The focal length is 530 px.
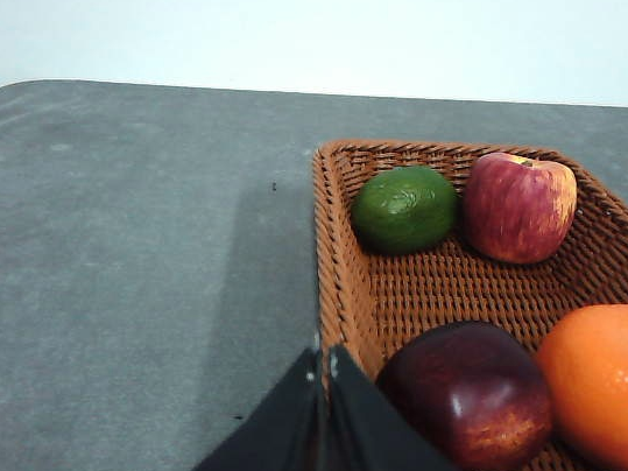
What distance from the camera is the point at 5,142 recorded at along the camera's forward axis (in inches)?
20.66

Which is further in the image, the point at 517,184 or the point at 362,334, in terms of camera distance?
the point at 517,184

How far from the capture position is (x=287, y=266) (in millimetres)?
370

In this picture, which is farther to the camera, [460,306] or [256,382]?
[460,306]

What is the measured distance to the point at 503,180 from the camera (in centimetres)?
33.0

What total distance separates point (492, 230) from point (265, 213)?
0.181 meters

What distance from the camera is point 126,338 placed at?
30.2 centimetres

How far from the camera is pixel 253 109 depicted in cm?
65.6

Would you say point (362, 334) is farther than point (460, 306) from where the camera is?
No

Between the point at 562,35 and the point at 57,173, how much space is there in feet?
2.024

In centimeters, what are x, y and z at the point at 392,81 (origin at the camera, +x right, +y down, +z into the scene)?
(10.5, -20.7, 70.9)

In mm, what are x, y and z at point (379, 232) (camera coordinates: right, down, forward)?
(42, -2, 339)

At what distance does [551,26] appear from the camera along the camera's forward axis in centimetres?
67.2

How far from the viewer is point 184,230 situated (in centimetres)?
40.4

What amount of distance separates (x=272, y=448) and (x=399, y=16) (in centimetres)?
66.8

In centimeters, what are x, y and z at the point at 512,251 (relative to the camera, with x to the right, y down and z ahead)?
(12.7, 1.0, 33.7)

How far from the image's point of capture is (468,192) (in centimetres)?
35.3

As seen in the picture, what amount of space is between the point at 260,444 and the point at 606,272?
29.7cm

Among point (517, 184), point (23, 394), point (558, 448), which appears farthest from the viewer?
point (517, 184)

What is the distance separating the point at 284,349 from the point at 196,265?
0.102 meters

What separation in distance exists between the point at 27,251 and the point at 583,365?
0.346 meters

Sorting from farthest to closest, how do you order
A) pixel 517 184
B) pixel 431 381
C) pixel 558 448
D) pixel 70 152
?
1. pixel 70 152
2. pixel 517 184
3. pixel 558 448
4. pixel 431 381

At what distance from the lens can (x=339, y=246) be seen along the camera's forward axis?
10.87 inches
